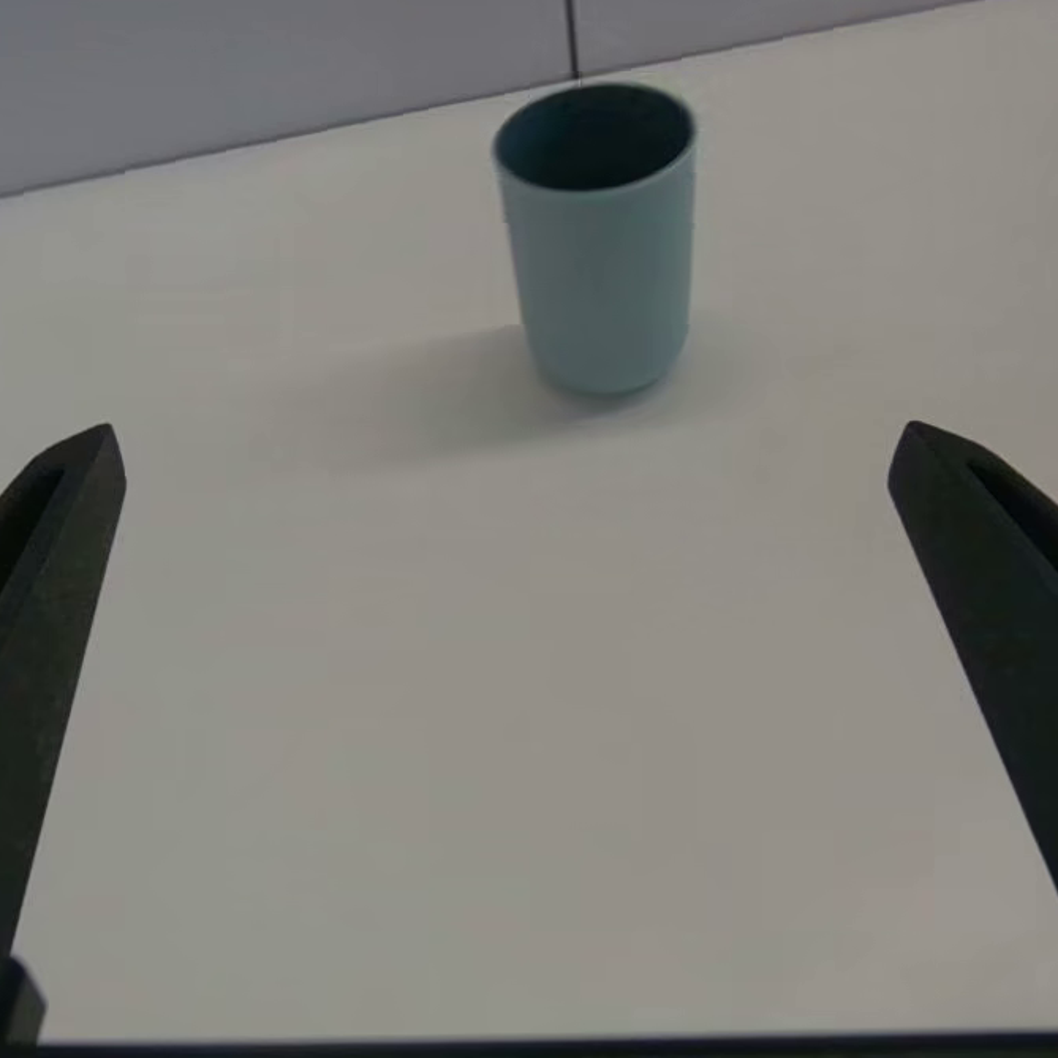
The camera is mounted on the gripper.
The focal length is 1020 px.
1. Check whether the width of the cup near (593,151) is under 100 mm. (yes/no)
Yes.
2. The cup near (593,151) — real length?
I'd say 121 mm.
